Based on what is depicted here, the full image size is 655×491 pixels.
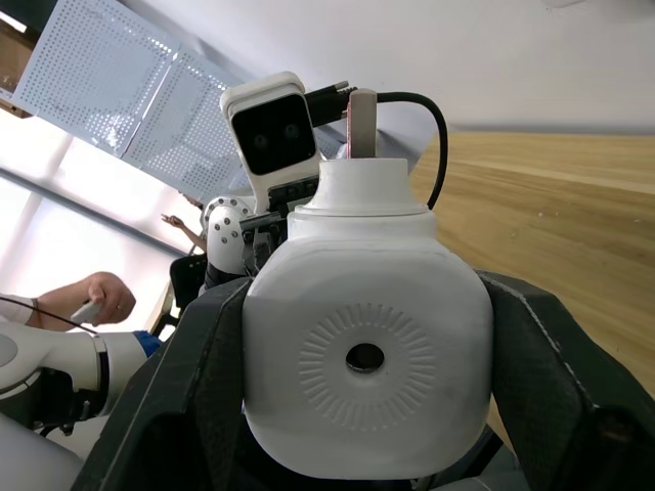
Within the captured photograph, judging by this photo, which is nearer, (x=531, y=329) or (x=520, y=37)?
(x=531, y=329)

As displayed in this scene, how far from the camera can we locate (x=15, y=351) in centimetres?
25.3

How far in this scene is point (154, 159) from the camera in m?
1.263

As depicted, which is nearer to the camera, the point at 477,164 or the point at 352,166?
the point at 352,166

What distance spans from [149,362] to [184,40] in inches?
51.53

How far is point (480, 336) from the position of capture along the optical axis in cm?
8.3

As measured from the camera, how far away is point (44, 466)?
0.212 meters

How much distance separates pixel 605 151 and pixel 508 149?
13.0cm

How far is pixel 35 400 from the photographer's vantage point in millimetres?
256

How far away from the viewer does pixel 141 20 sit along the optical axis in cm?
112.5

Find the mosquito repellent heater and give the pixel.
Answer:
(360, 354)

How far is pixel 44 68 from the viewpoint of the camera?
1.115 metres

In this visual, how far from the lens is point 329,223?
0.287 ft

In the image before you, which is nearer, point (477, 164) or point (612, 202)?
point (612, 202)

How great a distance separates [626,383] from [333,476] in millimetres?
63

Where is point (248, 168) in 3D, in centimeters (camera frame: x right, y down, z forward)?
(-4.5, -4.4, 22.3)

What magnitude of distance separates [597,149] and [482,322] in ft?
1.331

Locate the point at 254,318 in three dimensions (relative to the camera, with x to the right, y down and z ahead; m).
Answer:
(-0.016, 0.015, 0.085)
